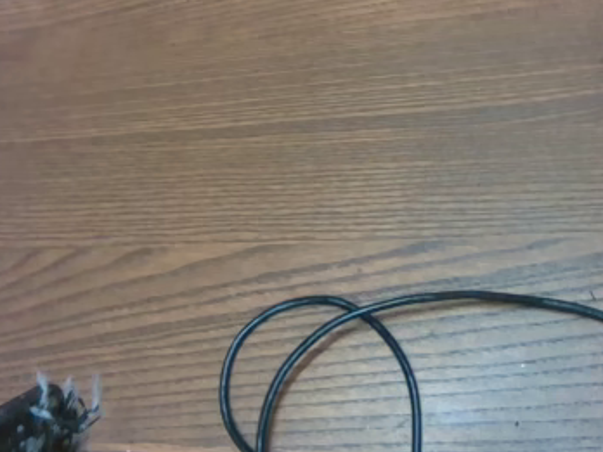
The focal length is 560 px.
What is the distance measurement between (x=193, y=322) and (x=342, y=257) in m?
0.099

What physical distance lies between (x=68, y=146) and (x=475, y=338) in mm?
326

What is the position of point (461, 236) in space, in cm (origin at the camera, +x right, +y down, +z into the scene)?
(9.6, 0.6, 32.8)

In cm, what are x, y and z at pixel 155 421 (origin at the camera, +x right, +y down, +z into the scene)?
(-8.1, 11.1, 33.1)

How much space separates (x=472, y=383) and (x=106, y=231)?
0.258m

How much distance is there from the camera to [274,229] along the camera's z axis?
36.3 centimetres

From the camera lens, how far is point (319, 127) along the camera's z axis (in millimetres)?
388

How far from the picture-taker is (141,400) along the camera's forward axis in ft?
1.111

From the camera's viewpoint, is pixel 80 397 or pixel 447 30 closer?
pixel 80 397

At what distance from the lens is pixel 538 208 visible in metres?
0.322

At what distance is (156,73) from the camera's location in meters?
0.450

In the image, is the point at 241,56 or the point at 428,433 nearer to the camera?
the point at 428,433

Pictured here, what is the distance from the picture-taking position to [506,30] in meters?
0.381

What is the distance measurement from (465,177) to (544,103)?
0.076m

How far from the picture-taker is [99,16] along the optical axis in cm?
49.7

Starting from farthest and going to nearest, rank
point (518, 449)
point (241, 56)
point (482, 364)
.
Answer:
point (241, 56), point (482, 364), point (518, 449)

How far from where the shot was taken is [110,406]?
343 mm

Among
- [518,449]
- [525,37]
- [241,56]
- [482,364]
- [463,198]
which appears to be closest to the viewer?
[518,449]

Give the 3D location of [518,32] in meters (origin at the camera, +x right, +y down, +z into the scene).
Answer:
(0.154, -0.137, 0.379)

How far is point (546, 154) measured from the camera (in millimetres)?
335

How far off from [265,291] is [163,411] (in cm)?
8.8

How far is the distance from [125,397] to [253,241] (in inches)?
4.62

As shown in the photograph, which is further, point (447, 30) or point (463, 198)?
point (447, 30)
